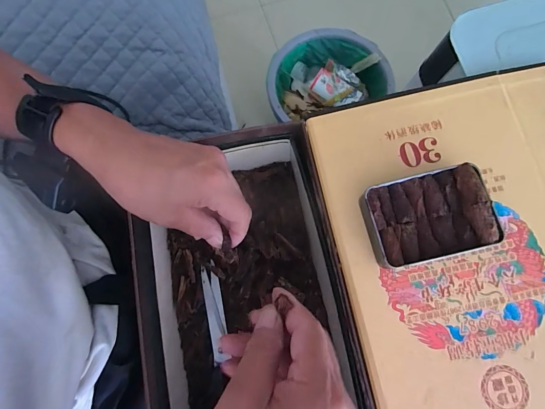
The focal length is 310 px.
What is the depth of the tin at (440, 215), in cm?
23.9
